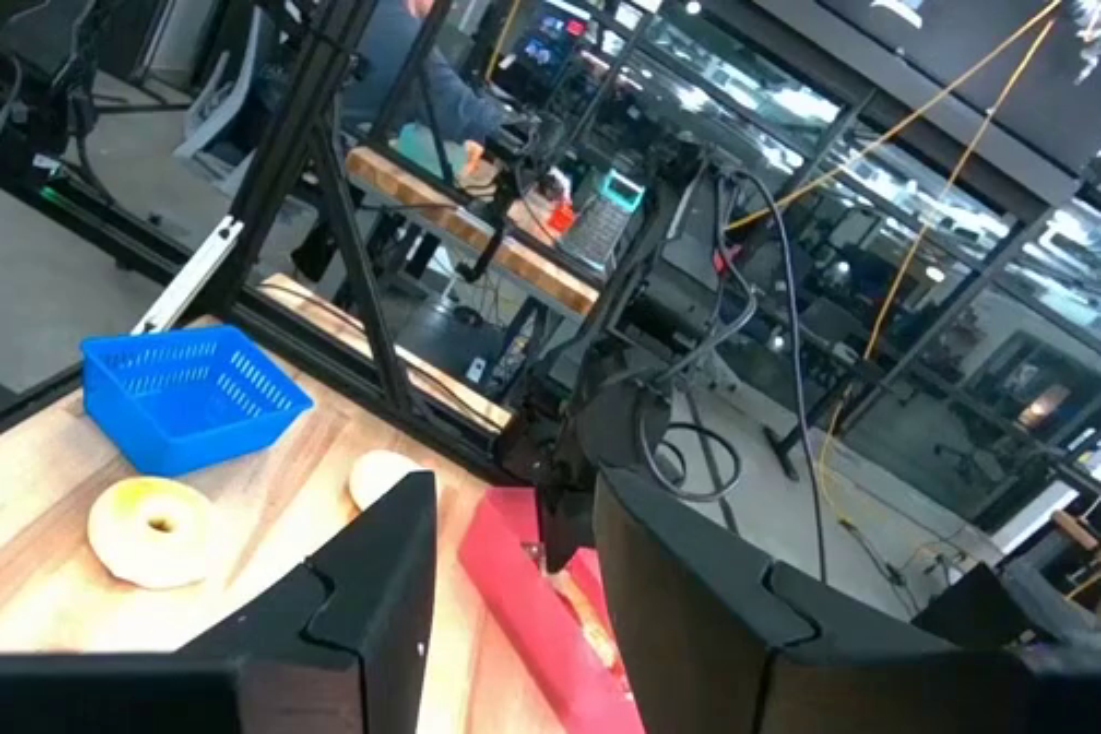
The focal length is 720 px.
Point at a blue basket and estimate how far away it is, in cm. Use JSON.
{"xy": [193, 403], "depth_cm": 61.6}
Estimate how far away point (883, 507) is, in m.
4.206
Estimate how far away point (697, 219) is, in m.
0.616
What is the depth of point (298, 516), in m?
0.574
